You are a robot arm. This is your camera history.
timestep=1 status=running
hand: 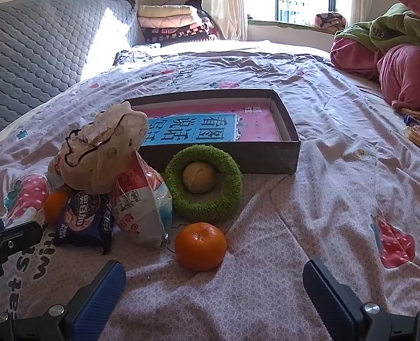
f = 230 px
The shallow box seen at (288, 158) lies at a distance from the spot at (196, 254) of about 14.1 centimeters.
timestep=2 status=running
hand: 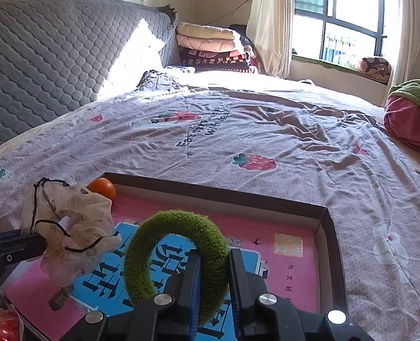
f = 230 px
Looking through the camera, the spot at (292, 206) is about 24.5 centimeters away.
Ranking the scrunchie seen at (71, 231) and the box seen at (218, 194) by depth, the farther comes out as the box.
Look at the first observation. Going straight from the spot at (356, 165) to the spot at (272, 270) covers 19.7 centimeters.
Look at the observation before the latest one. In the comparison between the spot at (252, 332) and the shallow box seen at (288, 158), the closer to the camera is the spot at (252, 332).
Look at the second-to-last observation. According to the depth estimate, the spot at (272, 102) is 39.1 centimeters from the camera.
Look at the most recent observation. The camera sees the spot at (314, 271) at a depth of 18.5 centimeters.
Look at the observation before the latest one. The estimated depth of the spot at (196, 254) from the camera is 14.7 centimeters.
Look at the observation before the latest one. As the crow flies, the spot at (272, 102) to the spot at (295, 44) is 273.4 centimeters.
